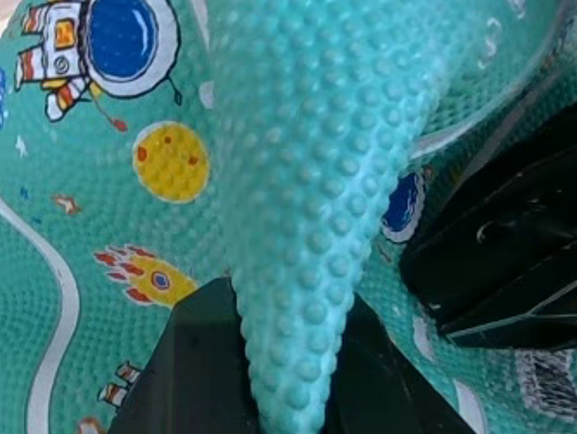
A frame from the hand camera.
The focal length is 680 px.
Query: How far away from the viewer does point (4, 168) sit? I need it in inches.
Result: 4.9
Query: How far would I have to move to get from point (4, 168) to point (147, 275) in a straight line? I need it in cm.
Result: 3.6
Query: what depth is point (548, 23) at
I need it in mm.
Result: 120
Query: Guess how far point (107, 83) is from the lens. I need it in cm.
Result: 11.1
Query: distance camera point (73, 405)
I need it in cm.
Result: 11.1
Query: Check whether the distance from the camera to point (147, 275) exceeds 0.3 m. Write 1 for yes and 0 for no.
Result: 0
